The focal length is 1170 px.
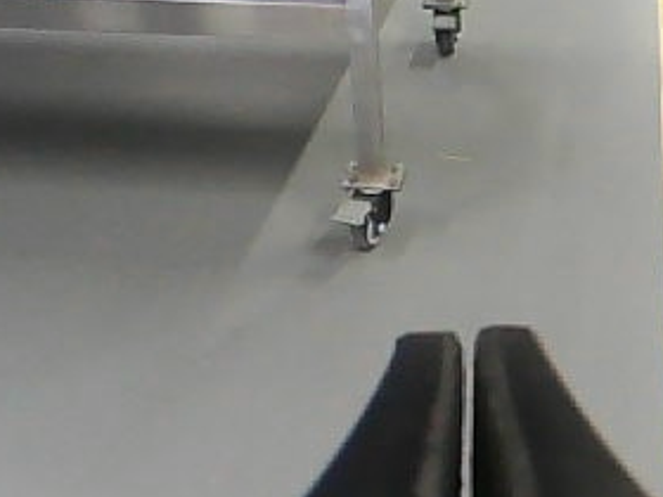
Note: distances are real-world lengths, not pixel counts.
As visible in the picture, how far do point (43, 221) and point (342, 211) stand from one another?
0.513 m

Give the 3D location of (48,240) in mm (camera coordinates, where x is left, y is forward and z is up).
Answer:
(441, 1919, 17)

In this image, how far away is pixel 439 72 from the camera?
91.75 inches

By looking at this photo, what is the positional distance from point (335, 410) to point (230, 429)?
0.424 ft

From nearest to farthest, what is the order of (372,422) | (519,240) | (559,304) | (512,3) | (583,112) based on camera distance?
1. (372,422)
2. (559,304)
3. (519,240)
4. (583,112)
5. (512,3)

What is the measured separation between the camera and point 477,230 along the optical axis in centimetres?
182.8

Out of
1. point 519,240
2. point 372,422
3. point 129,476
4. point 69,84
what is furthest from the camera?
point 69,84

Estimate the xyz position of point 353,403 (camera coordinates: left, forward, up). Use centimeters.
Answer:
(-3.0, 152.2, -19.6)

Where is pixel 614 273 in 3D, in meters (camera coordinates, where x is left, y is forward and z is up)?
(-0.414, 1.700, -0.039)

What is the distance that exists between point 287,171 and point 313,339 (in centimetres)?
47.7

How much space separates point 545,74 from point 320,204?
62.6 centimetres

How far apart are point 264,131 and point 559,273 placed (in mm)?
706

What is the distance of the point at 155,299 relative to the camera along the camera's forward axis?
175.7 centimetres

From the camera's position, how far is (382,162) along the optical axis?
70.61 inches

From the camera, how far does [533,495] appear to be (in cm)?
8.6

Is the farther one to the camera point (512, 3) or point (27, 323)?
point (512, 3)

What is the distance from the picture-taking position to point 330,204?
1.939m

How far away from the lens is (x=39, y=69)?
2.476 meters

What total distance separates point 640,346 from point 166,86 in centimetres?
119.0

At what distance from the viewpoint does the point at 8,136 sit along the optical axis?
2238 mm

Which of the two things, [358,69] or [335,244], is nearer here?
[358,69]

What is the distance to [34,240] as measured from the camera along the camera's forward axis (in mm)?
1922

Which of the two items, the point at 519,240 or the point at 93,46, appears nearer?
the point at 519,240
